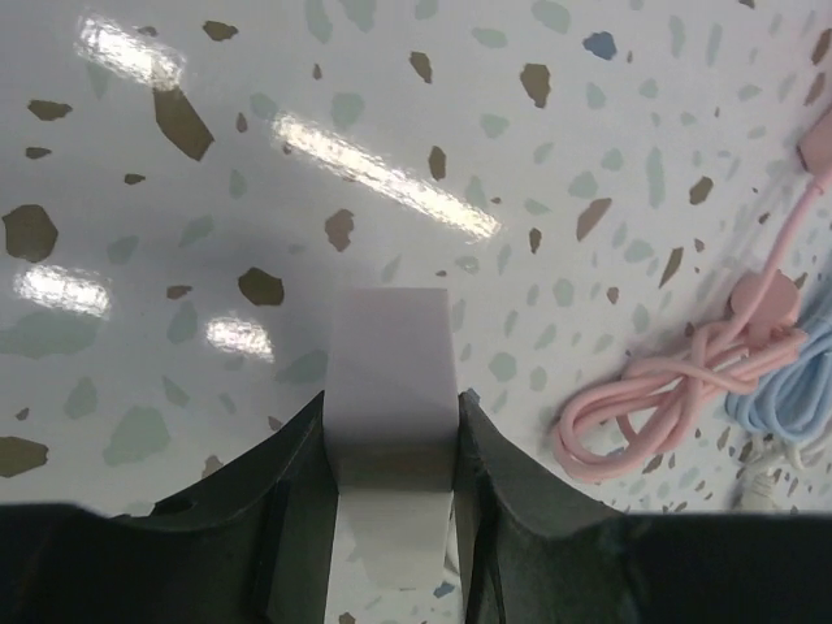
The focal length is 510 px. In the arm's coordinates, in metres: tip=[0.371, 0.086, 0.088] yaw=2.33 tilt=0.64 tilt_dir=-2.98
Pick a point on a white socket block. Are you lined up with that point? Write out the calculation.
White socket block: at (391, 408)
Where the gripper would land, going straight down: (396, 399)
Error right in the picture ≈ -0.012 m
Error up in the picture ≈ 0.015 m
Picture right, in the arm's axes = (cos(yaw), sin(yaw)) = (cos(2.33), sin(2.33)) = (-0.688, 0.725)
Picture up, in the arm's axes = (-sin(yaw), cos(yaw)) = (-0.725, -0.688)
Move = error right * picture right + error up * picture up = -0.012 * (-0.688, 0.725) + 0.015 * (-0.725, -0.688) = (-0.003, -0.019) m
Target = tip + move = (0.371, 0.086) + (-0.003, -0.019) = (0.368, 0.067) m
Length of the move = sqrt((-0.003)^2 + (-0.019)^2) = 0.019 m
Lined up (within 0.02 m)? 0.019 < 0.02, so yes
